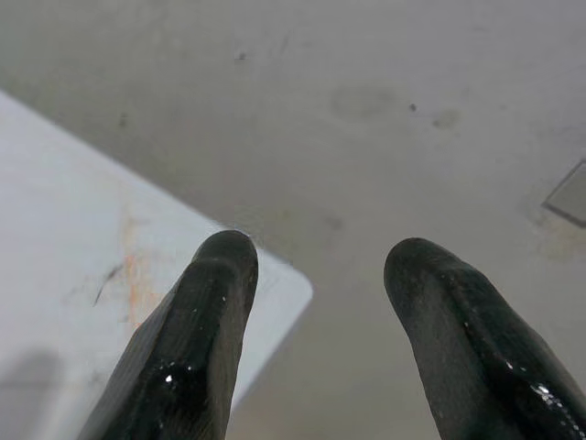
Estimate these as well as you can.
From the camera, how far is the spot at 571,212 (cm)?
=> It's 42.6 centimetres away.
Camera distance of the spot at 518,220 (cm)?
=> About 45.1 centimetres.
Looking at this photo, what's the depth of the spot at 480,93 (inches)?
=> Somewhere near 16.8 inches.
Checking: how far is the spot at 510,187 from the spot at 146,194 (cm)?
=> Just about 40.4 centimetres.
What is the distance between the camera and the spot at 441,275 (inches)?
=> Maybe 3.0 inches.
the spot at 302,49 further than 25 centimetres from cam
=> Yes
